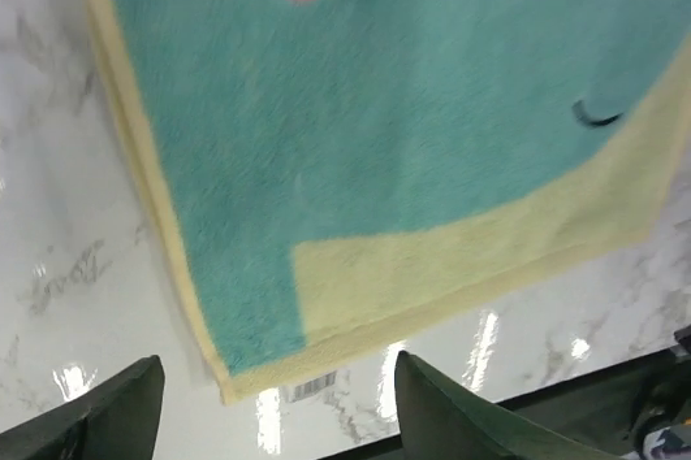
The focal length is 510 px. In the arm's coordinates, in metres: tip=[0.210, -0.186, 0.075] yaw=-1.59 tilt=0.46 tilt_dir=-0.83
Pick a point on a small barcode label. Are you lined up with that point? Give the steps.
Small barcode label: pixel (314, 385)
Where the gripper would land: (222, 267)
Error right in the image ≈ 0.046 m
Error up in the image ≈ -0.084 m
Image right, in the arm's axes = (cos(yaw), sin(yaw)) = (cos(-1.59), sin(-1.59)) = (-0.019, -1.000)
Image up, in the arm's axes = (-sin(yaw), cos(yaw)) = (1.000, -0.019)
Move = error right × image right + error up × image up = 0.046 × (-0.019, -1.000) + (-0.084) × (1.000, -0.019) = (-0.085, -0.044) m
New position = tip + move = (0.210, -0.186) + (-0.085, -0.044) = (0.125, -0.230) m
Length of the move = √((-0.085)² + (-0.044)²) = 0.096 m
Lined up (within 0.02 m)? 0.096 ≥ 0.02, so no
